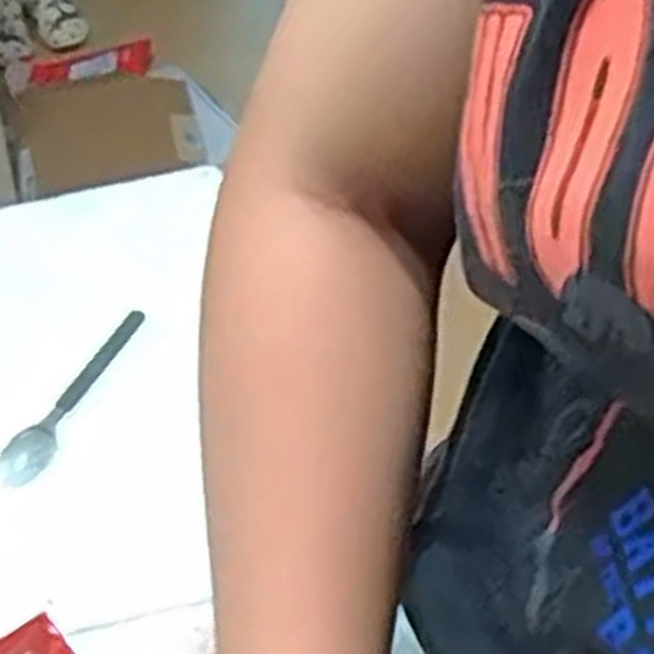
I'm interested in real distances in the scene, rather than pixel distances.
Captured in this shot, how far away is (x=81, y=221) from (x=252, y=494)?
1.696 ft

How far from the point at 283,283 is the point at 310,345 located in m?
0.021

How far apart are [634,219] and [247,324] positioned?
0.166 meters

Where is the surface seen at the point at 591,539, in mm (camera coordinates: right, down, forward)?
(69, 56, 301)

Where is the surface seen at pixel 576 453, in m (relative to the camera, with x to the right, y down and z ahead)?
(0.067, 0.035, 0.314)

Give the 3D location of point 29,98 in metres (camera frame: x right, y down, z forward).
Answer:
(-0.582, -0.446, 2.193)

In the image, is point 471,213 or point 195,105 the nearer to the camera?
point 471,213

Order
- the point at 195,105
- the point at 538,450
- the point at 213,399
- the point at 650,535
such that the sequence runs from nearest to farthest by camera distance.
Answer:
the point at 650,535
the point at 538,450
the point at 213,399
the point at 195,105

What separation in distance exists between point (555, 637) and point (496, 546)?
0.134 ft

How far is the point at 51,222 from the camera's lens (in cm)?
82.1

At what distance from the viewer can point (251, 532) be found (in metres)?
0.354

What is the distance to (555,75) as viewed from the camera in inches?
9.17

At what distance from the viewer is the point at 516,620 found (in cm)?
34.0

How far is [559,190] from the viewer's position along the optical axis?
9.23 inches

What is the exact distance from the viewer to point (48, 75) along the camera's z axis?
2.291 metres

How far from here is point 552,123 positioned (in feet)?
0.774

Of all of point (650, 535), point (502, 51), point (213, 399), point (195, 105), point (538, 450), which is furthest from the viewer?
point (195, 105)

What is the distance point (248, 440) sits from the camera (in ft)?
1.168

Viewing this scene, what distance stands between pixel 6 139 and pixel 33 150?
0.128m

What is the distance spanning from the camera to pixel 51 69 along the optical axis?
2.303 m

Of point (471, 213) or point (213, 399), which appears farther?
point (213, 399)

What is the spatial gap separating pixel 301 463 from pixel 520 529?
0.068m

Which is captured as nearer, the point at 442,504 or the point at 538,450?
the point at 538,450
